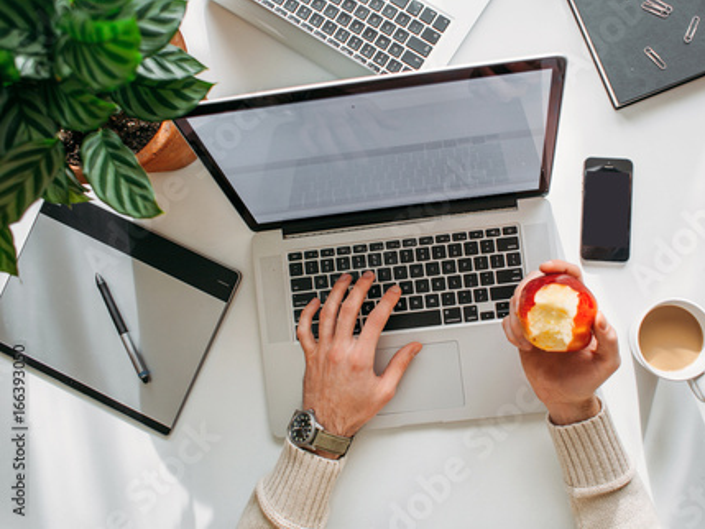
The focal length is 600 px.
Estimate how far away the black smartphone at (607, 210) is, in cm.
88.7
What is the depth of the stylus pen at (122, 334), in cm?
89.5
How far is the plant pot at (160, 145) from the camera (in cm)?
80.6
